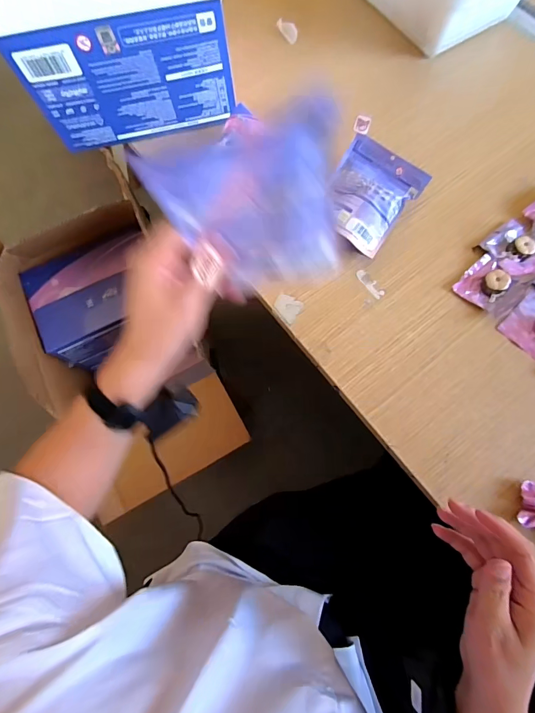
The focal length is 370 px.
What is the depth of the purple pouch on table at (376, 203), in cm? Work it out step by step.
Edges: (399, 156), (346, 241)
True size ≈ 15.3 cm
Apparent size = √((399 - 346)² + (241 - 156)²) = 100 px
Distance = focal length · true size / apparent size = 370 · 15.3 / 100 = 56.6 cm
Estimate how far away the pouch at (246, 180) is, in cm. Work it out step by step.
Edges: (137, 178), (337, 107)
True size ≈ 17.0 cm
Apparent size = √((337 - 137)² + (178 - 107)²) = 212 px
Distance = focal length · true size / apparent size = 370 · 17.0 / 212 = 29.7 cm
